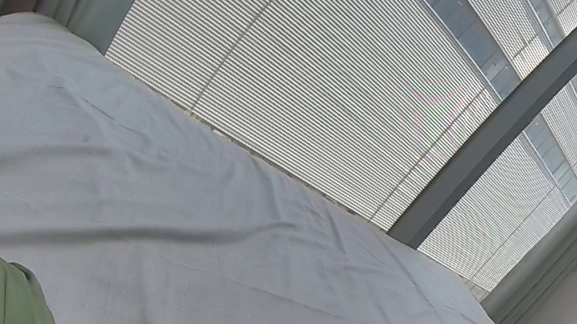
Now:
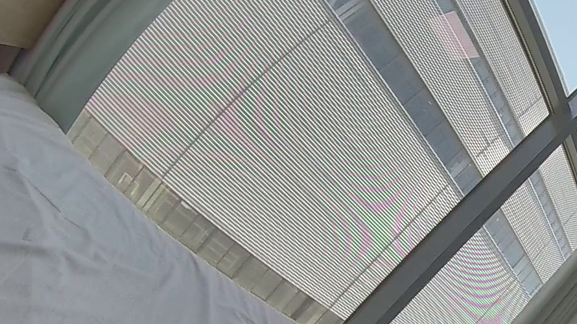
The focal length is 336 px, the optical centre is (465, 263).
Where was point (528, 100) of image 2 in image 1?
out of view
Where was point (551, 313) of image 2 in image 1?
out of view
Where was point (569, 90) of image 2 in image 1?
out of view
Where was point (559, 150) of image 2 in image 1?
out of view
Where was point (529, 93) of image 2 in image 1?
out of view
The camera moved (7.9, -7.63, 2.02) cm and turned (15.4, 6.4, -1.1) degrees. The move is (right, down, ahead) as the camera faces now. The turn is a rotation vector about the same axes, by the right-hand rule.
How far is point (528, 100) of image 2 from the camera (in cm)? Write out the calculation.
Same point in image 1: out of view, so can't triangulate
Depth by eye ≈ 165.3 cm
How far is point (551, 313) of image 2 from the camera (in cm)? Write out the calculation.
Same point in image 1: out of view, so can't triangulate
Depth by eye ≈ 207.7 cm
